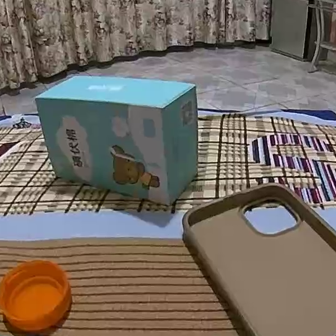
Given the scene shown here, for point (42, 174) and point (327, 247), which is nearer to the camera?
point (327, 247)

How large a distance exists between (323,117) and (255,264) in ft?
0.818

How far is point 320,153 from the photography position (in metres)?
0.270

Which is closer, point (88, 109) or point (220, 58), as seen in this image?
point (88, 109)

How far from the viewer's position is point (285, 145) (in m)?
0.287

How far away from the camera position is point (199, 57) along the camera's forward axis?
2.441m

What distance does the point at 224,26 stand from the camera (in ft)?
8.501

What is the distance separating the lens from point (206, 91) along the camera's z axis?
1.802 m

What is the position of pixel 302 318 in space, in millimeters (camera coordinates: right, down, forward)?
(63, 68, 139)

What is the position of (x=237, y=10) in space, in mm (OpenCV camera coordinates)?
(530, -1306, 2555)

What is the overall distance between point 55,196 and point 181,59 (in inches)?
90.98

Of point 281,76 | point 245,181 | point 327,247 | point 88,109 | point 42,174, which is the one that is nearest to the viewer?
point 327,247

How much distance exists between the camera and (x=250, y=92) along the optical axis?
5.825 feet

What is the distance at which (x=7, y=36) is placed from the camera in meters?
1.907

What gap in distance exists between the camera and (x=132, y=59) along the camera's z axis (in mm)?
2499

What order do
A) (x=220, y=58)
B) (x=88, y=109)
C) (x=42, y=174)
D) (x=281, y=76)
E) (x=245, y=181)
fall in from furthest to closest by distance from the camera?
(x=220, y=58) > (x=281, y=76) > (x=42, y=174) > (x=245, y=181) > (x=88, y=109)

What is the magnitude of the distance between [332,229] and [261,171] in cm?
8.3

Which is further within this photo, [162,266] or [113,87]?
[113,87]

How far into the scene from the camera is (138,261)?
0.598ft

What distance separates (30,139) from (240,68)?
81.40 inches

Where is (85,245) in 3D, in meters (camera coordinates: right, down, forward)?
(-0.050, 0.045, 0.197)

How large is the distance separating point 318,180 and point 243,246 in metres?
0.095

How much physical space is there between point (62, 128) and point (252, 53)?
2.563 meters
